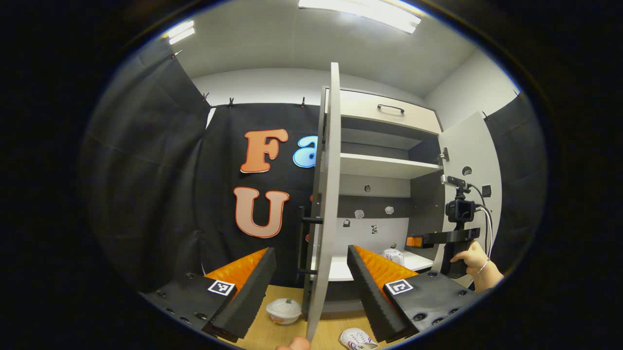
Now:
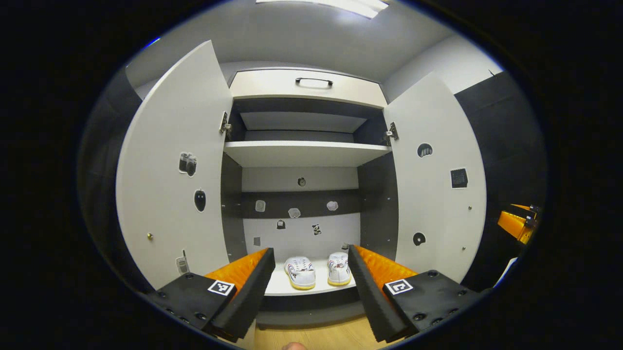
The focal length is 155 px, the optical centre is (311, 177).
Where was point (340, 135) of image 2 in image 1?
[400, 151]
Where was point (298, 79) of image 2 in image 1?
[379, 106]
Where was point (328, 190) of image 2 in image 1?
[387, 197]
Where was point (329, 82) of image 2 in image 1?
[401, 110]
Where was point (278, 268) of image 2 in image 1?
[339, 260]
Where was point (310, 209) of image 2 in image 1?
[371, 212]
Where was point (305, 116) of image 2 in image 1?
[380, 135]
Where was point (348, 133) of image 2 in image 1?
[405, 150]
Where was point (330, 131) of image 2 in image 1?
[392, 148]
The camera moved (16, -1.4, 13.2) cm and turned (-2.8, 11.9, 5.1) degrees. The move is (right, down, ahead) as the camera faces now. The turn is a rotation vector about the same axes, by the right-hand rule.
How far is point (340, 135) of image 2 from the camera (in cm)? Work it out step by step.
Same point in image 1: (400, 151)
Lens distortion: too large to triangulate
Estimated depth ~ 63.5 cm
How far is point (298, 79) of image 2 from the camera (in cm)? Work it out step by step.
Same point in image 1: (379, 106)
Lens distortion: too large to triangulate
Estimated depth ~ 36.2 cm
